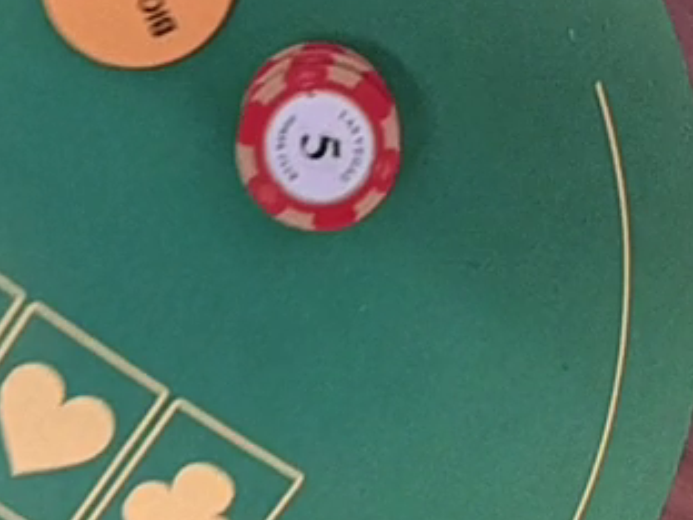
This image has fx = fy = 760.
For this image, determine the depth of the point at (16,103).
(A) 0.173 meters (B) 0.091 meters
(A)
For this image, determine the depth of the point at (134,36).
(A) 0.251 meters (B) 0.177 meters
(B)
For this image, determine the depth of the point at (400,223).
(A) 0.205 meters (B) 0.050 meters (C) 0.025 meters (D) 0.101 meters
(A)
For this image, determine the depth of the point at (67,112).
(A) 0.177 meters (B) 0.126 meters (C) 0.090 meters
(A)
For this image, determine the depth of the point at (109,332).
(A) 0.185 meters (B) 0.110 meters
(A)
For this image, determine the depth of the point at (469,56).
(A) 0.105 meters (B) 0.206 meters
(B)
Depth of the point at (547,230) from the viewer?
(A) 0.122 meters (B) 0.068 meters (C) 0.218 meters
(C)
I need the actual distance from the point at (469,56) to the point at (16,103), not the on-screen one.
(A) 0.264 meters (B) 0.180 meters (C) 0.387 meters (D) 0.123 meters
(D)
